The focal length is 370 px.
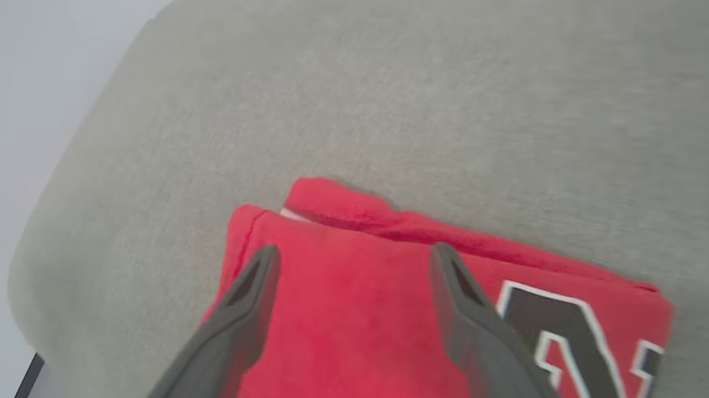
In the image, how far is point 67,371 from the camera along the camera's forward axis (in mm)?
338

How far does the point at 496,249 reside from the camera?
19.7cm

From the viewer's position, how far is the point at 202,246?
0.294 m

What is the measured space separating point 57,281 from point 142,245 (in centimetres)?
14.3

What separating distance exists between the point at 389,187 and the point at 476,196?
0.055m

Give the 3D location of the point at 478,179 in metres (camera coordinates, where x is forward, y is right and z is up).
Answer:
(0.223, 0.075, 0.012)

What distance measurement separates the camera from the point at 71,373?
0.334 meters

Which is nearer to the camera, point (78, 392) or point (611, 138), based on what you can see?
point (611, 138)

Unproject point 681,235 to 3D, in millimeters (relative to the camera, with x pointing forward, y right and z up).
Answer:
(176, 157, -18)

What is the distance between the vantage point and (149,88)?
0.451 metres

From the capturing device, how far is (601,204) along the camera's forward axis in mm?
194

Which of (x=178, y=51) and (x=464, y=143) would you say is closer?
(x=464, y=143)

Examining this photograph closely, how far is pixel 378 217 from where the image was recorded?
0.738 feet

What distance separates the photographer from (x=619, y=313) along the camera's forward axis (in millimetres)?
156

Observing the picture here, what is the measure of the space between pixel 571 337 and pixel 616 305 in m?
0.024

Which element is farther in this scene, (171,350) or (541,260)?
(171,350)

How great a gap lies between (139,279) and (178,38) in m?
0.332
